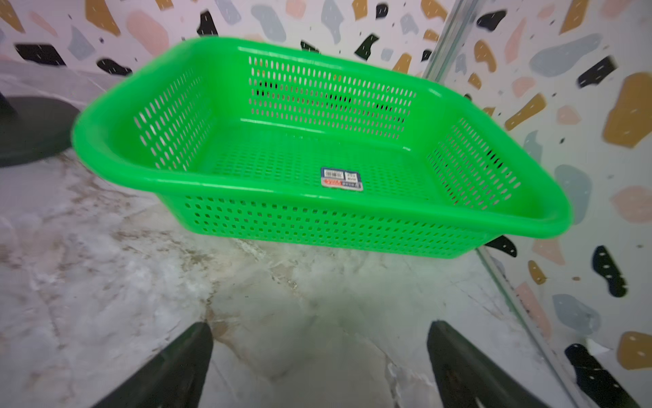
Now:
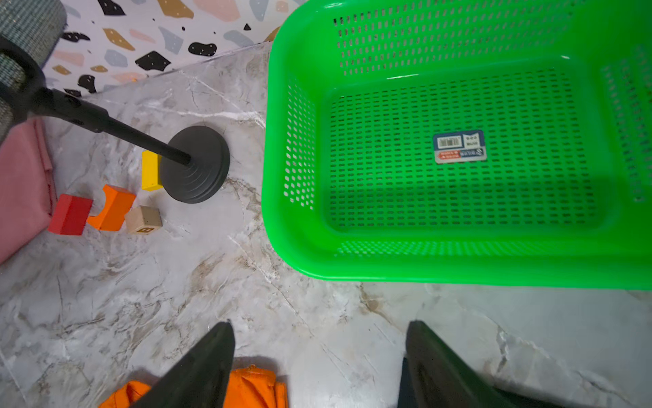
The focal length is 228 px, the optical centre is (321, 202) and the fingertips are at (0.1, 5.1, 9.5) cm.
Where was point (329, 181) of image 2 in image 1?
[211, 172]
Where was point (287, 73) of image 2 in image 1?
[189, 65]
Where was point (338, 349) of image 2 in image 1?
out of view
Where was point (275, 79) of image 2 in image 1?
[172, 56]
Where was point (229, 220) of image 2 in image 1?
[23, 197]
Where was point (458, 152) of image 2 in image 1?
[340, 182]
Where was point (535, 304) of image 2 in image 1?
[418, 326]
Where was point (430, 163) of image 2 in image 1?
[316, 185]
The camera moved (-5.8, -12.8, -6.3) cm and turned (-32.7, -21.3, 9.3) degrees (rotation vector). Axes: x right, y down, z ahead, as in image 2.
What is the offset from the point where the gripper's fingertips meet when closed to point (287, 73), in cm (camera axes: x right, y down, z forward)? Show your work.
In image 1: (189, 65)
Lens distortion: small
Corrected for the turn = (189, 65) rotated by (32.7, 21.3, -9.3) degrees = (196, -131)
Shift in y = -131 - 73 = -204 px
Pixels from centre = -131 - 202 = -333 px
Depth = (focal length * move down - pixels from centre * move ahead) / shift = (228 * (-12.8) - (-333) * (-6.3)) / (-204) = (-2918.4 - 2097.9) / (-204) = -5016.3 / (-204) = 24.6 cm
Right of the camera ~ -3.7 cm
Down from the camera ~ -12.9 cm
From the fingertips = (right, down, depth) - fingertips = (-3.7, -12.9, 24.6) - (0.1, 5.1, 9.5) = (-3.8, -18.0, 15.1) cm
Between the fingers? no
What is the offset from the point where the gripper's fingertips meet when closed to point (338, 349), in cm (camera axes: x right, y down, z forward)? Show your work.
In image 1: out of view, so can't triangulate
Depth ~ 26.4 cm
Right of the camera ~ 2.0 cm
Down from the camera ~ 15.8 cm
From the fingertips = (right, down, depth) - fingertips = (2.0, 15.8, 26.4) - (0.1, 5.1, 9.5) = (1.9, 10.7, 16.9) cm
Between the fingers? no
